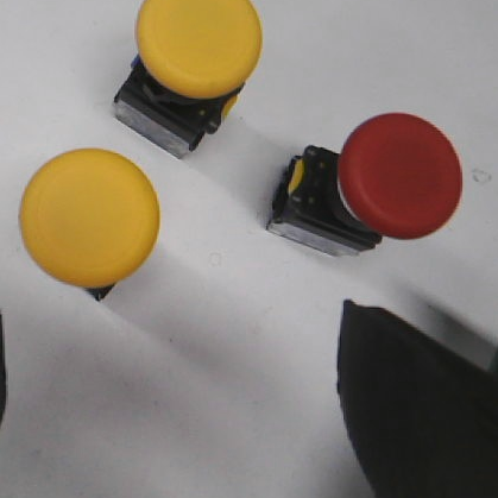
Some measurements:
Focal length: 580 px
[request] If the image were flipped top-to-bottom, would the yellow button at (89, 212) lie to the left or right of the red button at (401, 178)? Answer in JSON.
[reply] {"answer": "left"}
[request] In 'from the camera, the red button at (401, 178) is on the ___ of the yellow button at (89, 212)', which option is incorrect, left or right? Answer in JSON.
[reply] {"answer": "left"}
